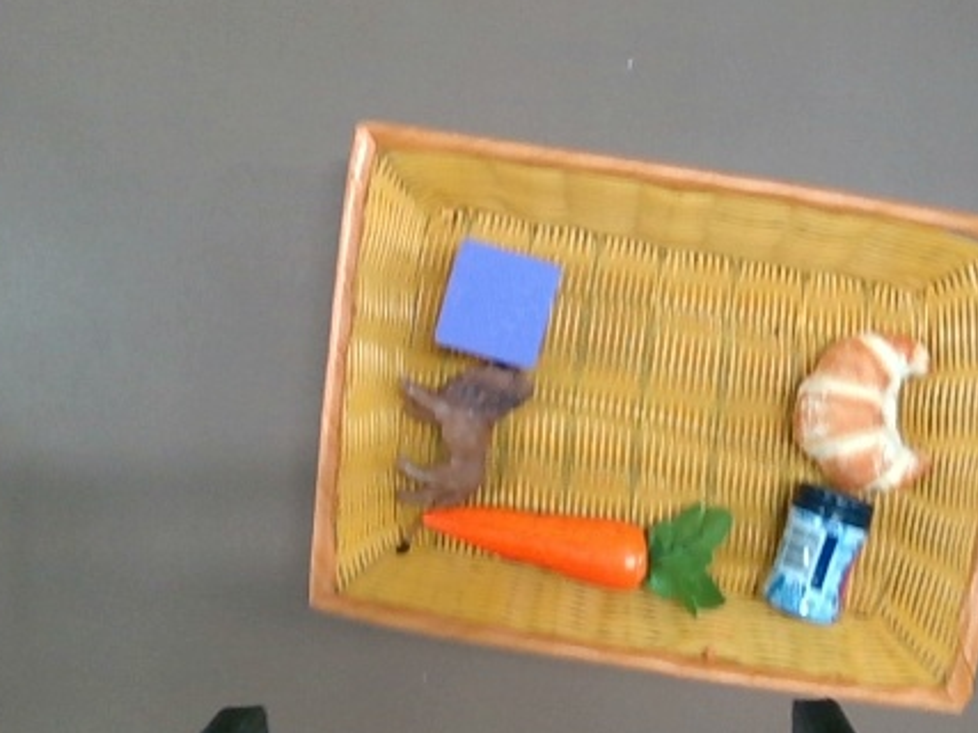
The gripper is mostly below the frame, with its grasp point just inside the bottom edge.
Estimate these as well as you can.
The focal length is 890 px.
* **Vertical fingertip aim correction toward the purple cube (wrist cam):** up
* **Fingers up or down in cam image for the yellow tray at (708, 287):** up
* **L/R of the croissant w.r.t. gripper:** right
* **jaw tips to the croissant forward along the gripper's axis (m):** 0.359
* **hand lateral shift for the yellow tray (m):** 0.088 to the right
* **the purple cube L/R of the fingertips:** left
